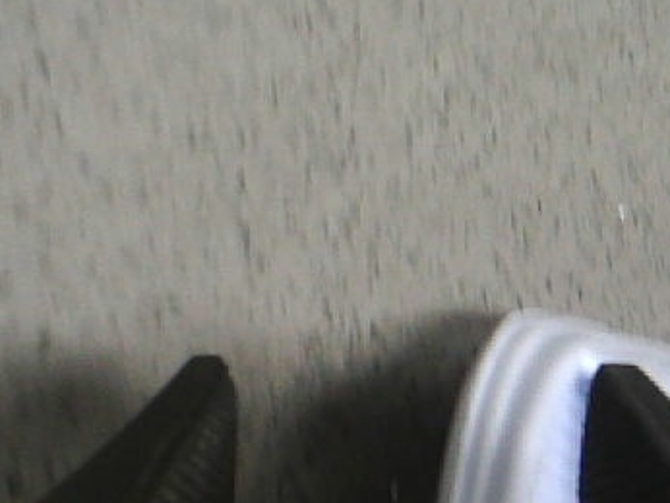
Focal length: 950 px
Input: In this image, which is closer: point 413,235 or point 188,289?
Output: point 188,289
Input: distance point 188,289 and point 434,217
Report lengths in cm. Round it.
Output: 6
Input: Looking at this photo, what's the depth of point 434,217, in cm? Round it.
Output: 21
